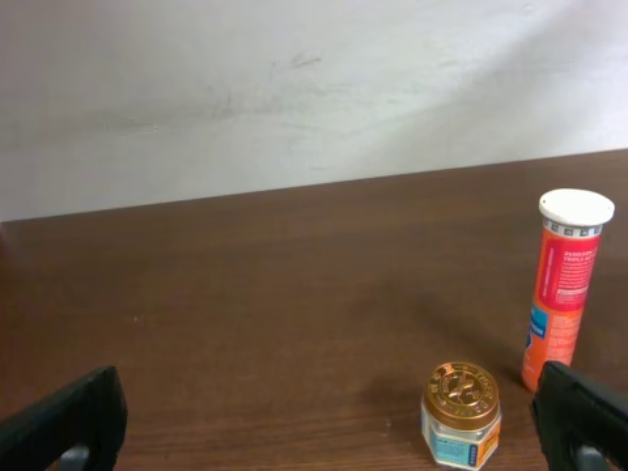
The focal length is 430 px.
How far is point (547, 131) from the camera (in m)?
0.60
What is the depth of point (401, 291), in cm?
39.3
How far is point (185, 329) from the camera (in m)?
0.39
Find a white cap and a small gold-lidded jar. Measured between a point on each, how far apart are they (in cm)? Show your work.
White cap: at (581, 208), depth ≈ 21.9 cm
Small gold-lidded jar: at (461, 407), depth ≈ 21.9 cm
Offset across the image ≈ 12.0 cm
Depth offset = 21.9 − 21.9 = 0.0 cm
Total distance = √(offset across the image² + depth offset²) = √(12.0² + 0.0²) = 12.0 cm
